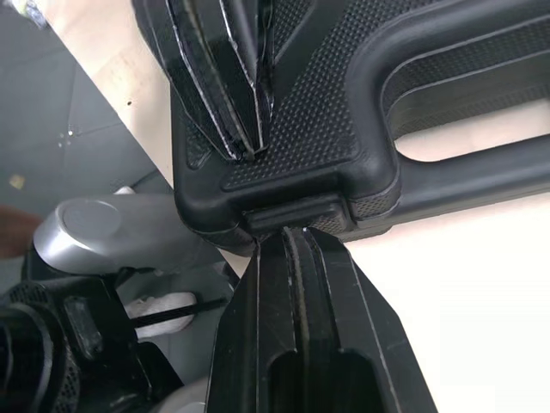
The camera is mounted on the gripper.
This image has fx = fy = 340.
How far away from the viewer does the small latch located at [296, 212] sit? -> 9.6 centimetres or so.
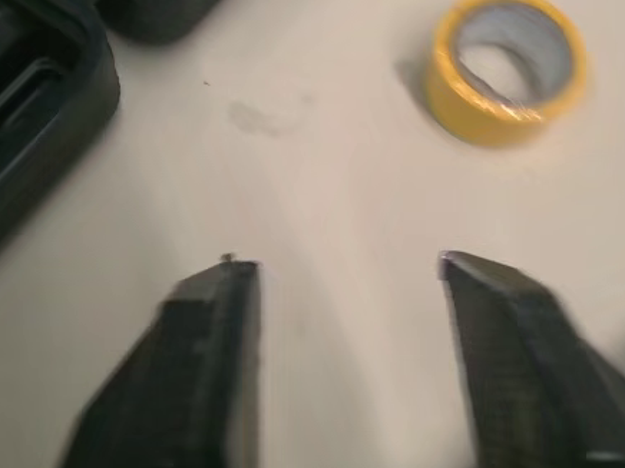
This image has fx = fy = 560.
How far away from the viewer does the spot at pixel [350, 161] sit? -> 16.7 centimetres or so.
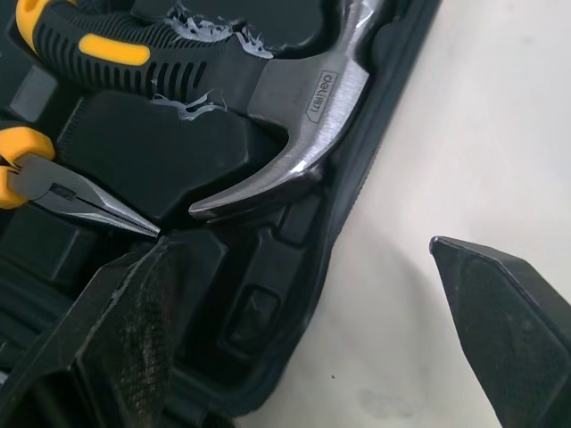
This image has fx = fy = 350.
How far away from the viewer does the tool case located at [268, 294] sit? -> 11.9 centimetres or so.
